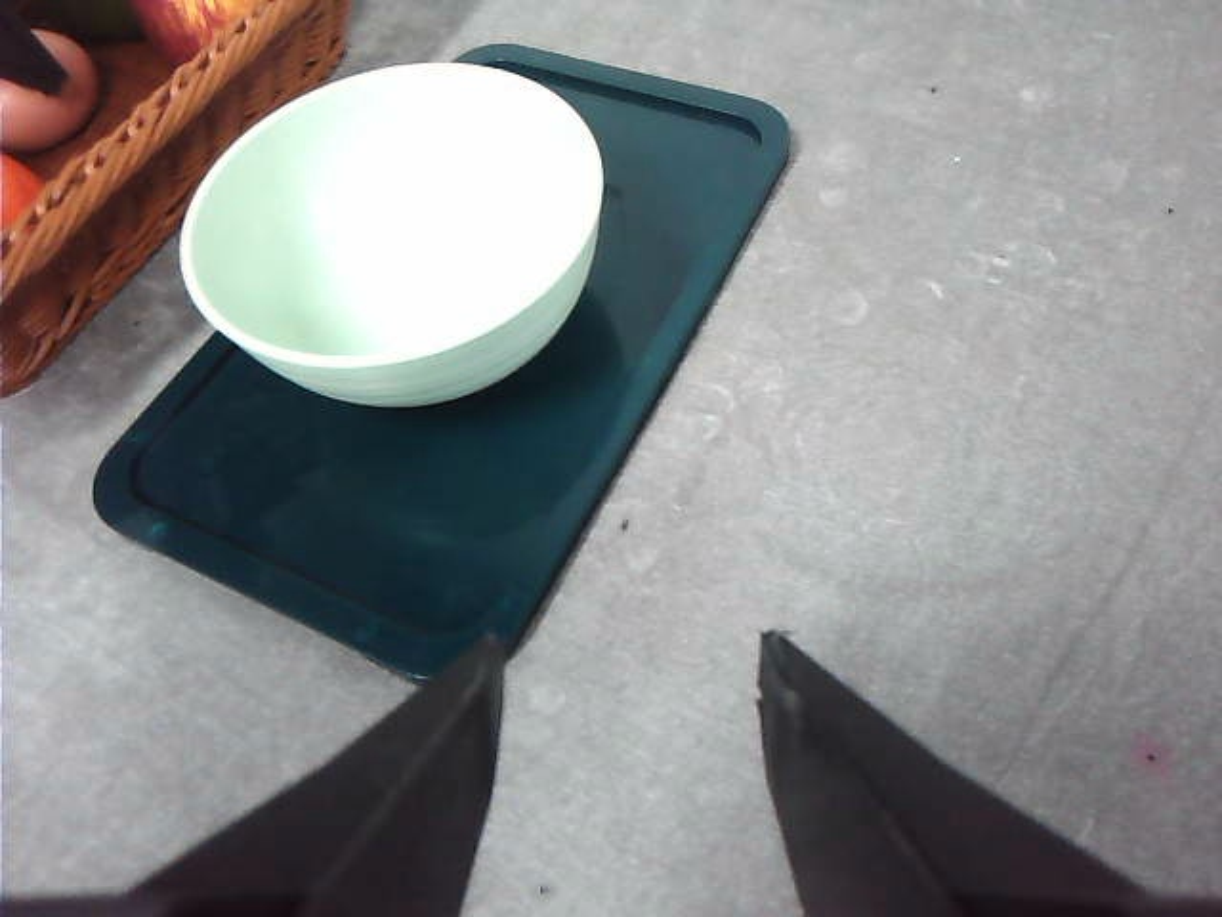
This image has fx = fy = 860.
Width across the bowl, please.
1) 27.6 centimeters
2) 59.5 centimeters
3) 128.5 centimeters
4) 12.8 centimeters
4

What's the depth to the bowl?
1) 15.1 centimeters
2) 32.1 centimeters
2

I need to know which of the tray seen at 409,530 and the egg seen at 35,119 is farther from the camera.
1) the egg
2) the tray
1

Give me the depth of the basket.
1) 30.9 centimeters
2) 20.9 centimeters
1

